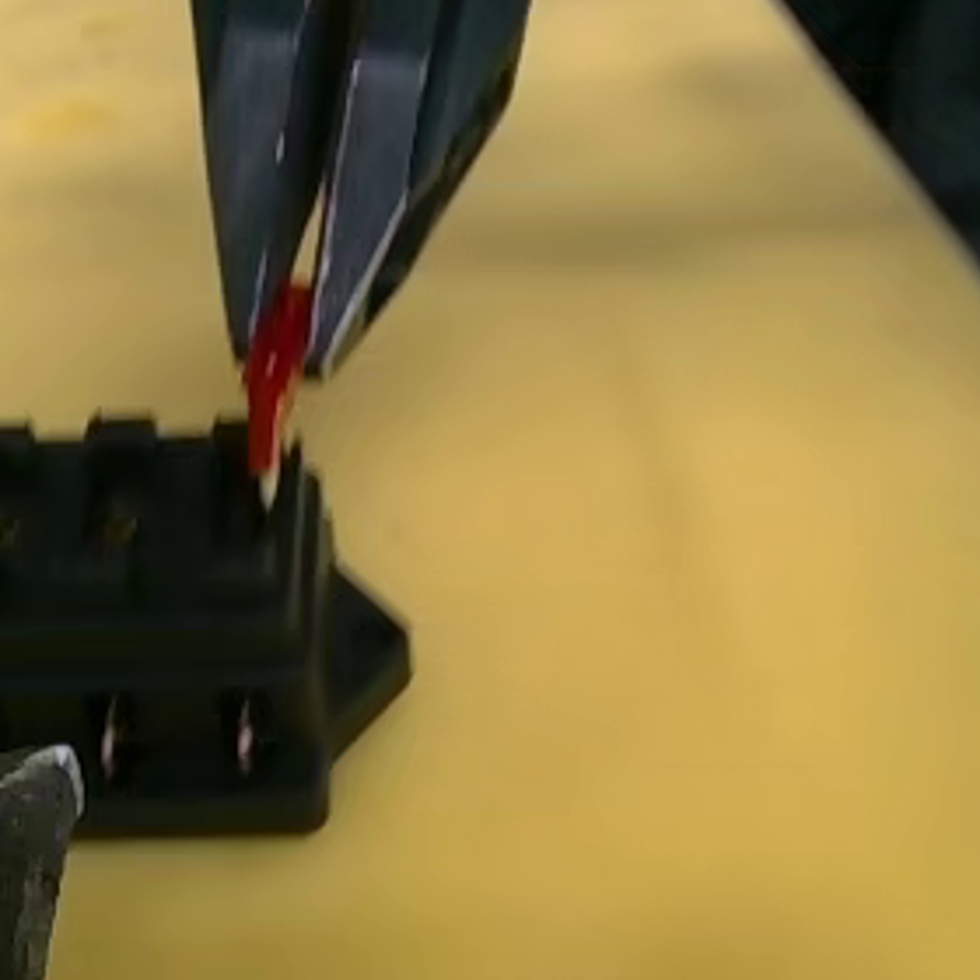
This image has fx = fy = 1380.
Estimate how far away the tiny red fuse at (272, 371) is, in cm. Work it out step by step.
True size ≈ 1.9 cm
Opposite edges: (248, 457), (297, 285)
Apparent size = √((297 − 248)² + (457 − 285)²) = 179 px
Distance from the camera = focal length × true size ÷ apparent size = 1380 × 1.9 ÷ 179 = 14.6 cm
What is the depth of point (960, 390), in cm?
21.3
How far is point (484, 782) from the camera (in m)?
0.159
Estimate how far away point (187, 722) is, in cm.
15.0
